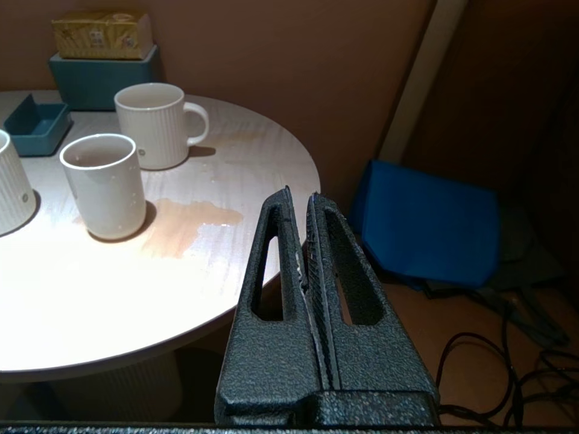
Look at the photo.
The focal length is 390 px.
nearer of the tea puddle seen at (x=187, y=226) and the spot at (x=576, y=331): the tea puddle seen at (x=187, y=226)
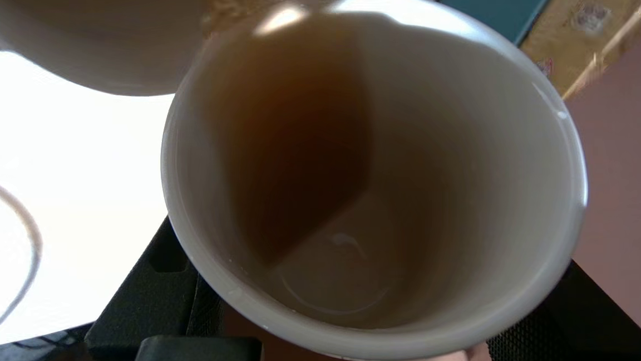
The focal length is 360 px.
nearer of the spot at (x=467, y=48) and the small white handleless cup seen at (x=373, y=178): the spot at (x=467, y=48)
